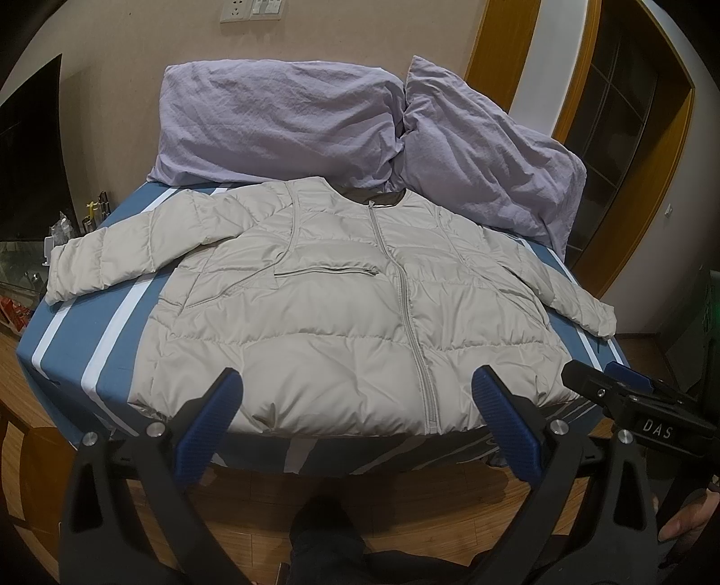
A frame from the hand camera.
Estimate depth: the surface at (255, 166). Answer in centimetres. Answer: 53.8 centimetres, roughly.
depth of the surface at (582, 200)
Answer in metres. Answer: It's about 1.115 metres away.
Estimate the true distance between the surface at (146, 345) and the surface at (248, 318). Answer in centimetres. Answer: Around 11.5 centimetres.
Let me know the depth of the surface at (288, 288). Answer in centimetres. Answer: 29.4 centimetres.
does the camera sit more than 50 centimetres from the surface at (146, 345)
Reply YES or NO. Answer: NO
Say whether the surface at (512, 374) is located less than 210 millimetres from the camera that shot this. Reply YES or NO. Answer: NO
